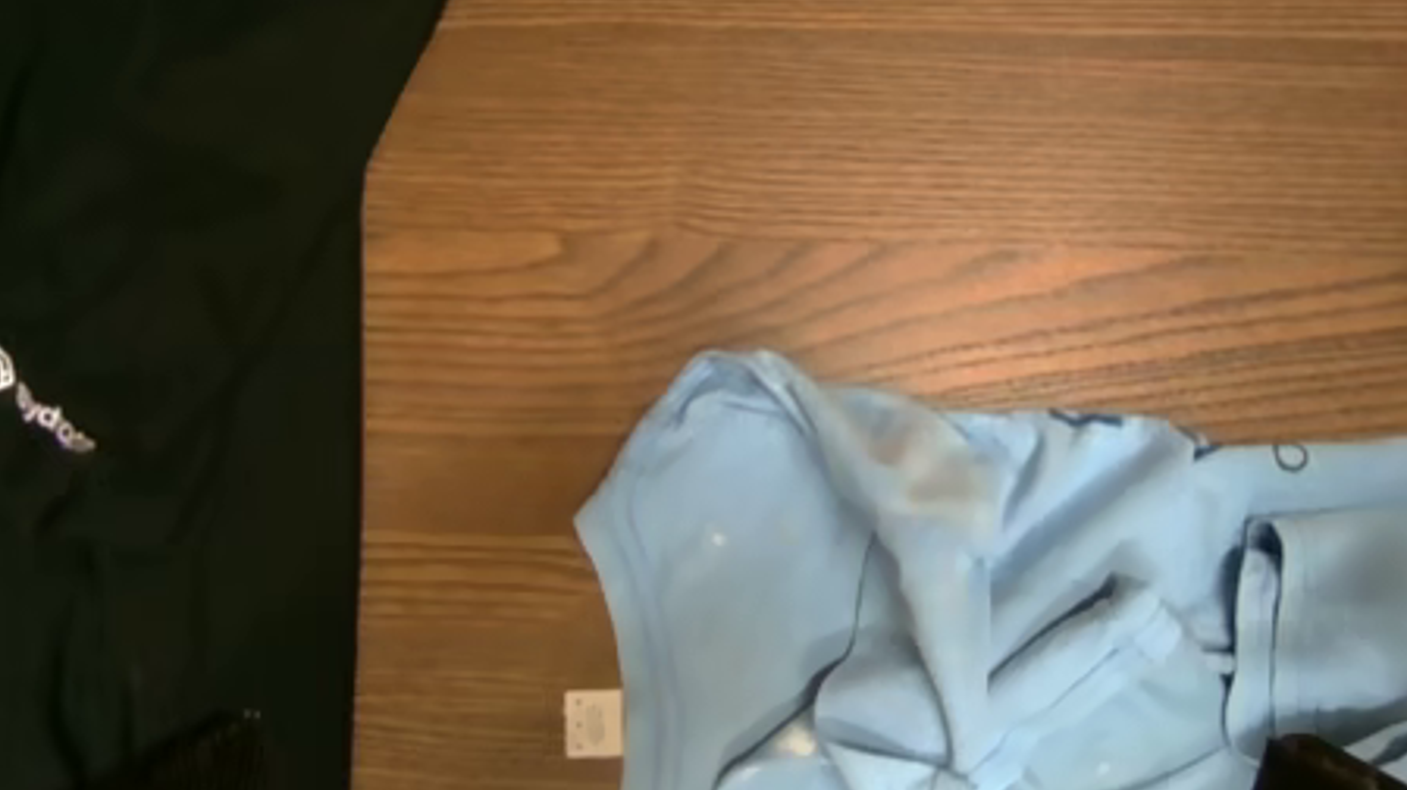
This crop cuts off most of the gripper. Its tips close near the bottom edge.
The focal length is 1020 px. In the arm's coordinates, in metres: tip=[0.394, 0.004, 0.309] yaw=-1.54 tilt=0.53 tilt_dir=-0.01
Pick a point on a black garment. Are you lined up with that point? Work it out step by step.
Black garment: pixel (48, 315)
Spot straight below the gripper: (744, 552)
Offset right in the picture ≈ -0.274 m
Offset up in the picture ≈ 0.088 m
Picture right, in the arm's axes = (cos(yaw), sin(yaw)) = (cos(-1.54), sin(-1.54)) = (0.031, -1.000)
Picture up, in the arm's axes = (-sin(yaw), cos(yaw)) = (1.000, 0.031)
Move = offset right · picture right + offset up · picture up = -0.274 · (0.031, -1.000) + 0.088 · (1.000, 0.031) = (0.080, 0.277) m
Target = tip + move = (0.394, 0.004) + (0.080, 0.277) = (0.474, 0.281) m
Distance to move = √(0.080² + 0.277²) = 0.288 m
Lined up (within 0.02 m)? 0.288 ≥ 0.02, so no
